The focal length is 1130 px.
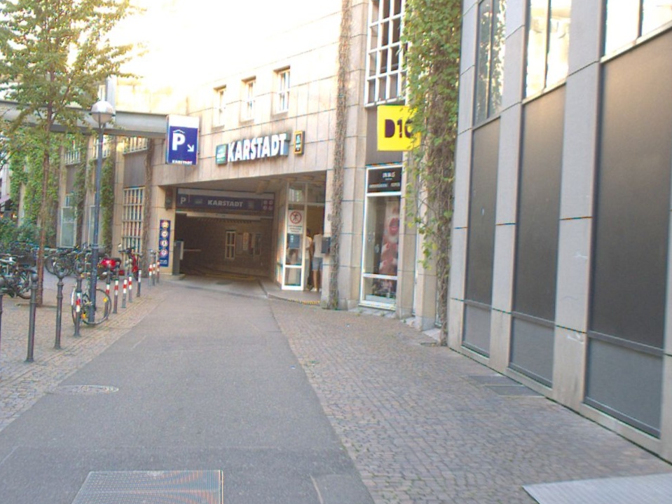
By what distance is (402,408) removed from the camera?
1059 centimetres

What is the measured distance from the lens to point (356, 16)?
27.2 metres

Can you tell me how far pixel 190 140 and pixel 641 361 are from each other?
2842 cm

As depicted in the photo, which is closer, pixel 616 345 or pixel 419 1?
pixel 616 345

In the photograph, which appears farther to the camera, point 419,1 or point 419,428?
point 419,1

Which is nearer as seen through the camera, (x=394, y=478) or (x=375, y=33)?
(x=394, y=478)

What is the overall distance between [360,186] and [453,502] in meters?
20.1

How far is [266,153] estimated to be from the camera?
3138 cm

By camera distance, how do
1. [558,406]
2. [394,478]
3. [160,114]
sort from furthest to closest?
[160,114], [558,406], [394,478]

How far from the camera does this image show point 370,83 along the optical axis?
2680 centimetres

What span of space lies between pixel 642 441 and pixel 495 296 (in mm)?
5397

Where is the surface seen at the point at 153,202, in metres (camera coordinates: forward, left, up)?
(41.17, 6.72, 1.73)

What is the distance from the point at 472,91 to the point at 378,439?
865 cm

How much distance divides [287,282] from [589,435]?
80.3ft

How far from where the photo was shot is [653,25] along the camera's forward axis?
9.38 metres

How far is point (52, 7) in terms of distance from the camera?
24121 millimetres

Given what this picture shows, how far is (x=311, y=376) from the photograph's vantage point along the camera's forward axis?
42.9 ft

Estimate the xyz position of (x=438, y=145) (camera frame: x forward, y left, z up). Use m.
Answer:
(18.05, -1.62, 1.61)

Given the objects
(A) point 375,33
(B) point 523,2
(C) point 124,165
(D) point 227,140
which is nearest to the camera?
(B) point 523,2

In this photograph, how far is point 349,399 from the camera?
11.3 m

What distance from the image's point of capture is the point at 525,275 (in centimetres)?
1343

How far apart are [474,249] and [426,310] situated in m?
4.84

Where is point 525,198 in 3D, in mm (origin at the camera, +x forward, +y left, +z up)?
(13406, -2212, 602)
